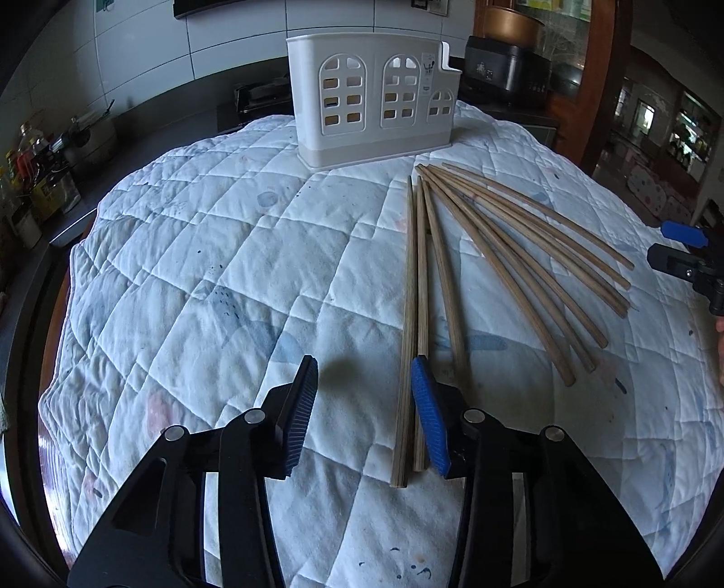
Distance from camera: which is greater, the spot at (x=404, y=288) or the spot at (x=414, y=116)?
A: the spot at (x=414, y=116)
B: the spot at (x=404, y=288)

A

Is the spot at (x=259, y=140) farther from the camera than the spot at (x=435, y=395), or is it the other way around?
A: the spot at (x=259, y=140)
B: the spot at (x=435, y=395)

A

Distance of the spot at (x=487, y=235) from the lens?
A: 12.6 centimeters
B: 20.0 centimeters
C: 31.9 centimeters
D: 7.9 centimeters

B

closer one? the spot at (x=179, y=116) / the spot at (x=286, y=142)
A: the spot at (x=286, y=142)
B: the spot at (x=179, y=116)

A

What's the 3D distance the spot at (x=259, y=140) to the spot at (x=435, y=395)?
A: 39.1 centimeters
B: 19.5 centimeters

A

